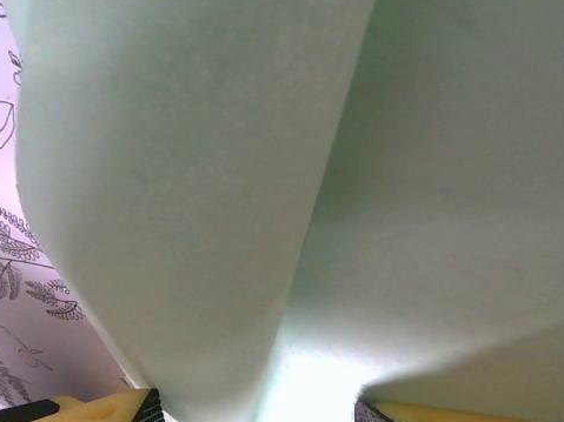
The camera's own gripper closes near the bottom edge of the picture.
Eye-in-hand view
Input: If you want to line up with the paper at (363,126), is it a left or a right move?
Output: right
